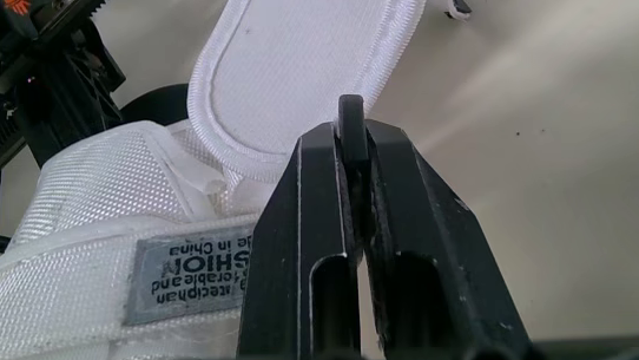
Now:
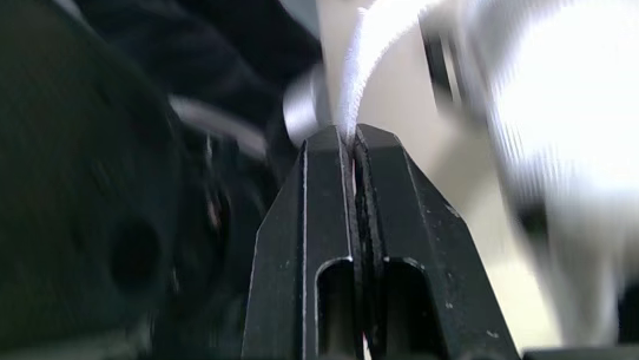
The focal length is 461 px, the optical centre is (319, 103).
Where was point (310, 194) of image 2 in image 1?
on the gripper
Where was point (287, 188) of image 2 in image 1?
on the gripper
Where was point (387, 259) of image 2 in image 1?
on the gripper
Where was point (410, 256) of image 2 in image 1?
on the gripper
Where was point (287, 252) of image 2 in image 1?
on the gripper
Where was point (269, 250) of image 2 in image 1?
on the gripper
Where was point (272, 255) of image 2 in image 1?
on the gripper
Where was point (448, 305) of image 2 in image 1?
on the gripper
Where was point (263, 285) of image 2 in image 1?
on the gripper
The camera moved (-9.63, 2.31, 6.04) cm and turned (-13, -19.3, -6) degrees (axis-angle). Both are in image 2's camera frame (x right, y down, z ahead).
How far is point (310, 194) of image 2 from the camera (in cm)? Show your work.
Same point in image 1: it moves with the camera, so can't triangulate
Depth by eye ≈ 7.1 cm
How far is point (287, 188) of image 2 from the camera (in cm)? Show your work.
Same point in image 1: it moves with the camera, so can't triangulate
Depth by eye ≈ 7.4 cm
